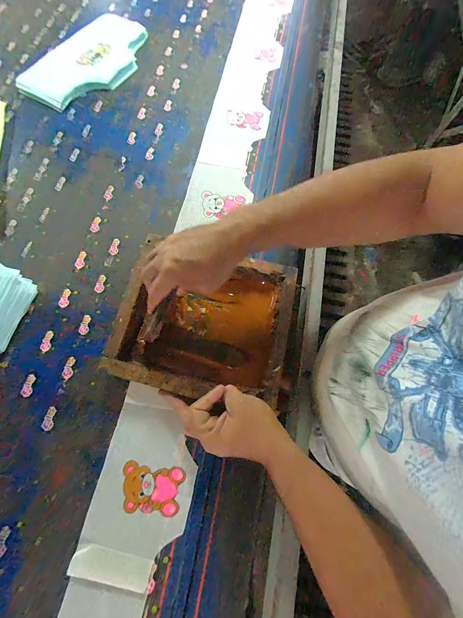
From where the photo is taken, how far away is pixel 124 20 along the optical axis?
0.685 m

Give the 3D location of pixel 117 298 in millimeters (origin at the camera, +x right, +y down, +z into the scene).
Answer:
(-200, -19, 460)

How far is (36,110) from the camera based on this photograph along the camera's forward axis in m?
0.582

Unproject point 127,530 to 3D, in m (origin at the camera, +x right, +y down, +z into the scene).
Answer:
(-0.141, 0.299, 0.356)

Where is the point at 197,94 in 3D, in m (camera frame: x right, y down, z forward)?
(-0.083, -0.515, 0.623)

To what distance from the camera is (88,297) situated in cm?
45.9

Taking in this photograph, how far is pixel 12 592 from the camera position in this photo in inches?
13.63

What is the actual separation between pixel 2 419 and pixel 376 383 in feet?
1.705

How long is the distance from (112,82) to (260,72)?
0.365 m

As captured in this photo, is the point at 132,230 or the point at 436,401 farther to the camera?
the point at 132,230

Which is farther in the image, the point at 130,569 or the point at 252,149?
the point at 252,149

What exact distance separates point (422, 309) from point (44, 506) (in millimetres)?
554

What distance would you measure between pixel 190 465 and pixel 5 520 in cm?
26.0

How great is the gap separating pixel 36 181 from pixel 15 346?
34.3cm

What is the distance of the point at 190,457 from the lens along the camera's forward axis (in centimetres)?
38.9

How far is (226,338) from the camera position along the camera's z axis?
447mm

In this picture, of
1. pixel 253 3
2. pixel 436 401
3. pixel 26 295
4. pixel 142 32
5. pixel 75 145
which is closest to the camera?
pixel 436 401

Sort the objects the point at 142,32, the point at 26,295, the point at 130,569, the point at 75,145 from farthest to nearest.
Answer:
1. the point at 142,32
2. the point at 75,145
3. the point at 26,295
4. the point at 130,569

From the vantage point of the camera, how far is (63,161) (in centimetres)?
54.9

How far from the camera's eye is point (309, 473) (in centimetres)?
33.2

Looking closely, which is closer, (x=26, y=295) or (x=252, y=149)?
(x=26, y=295)

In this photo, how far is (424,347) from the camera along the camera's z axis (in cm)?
26.8

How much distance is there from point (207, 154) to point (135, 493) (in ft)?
2.051
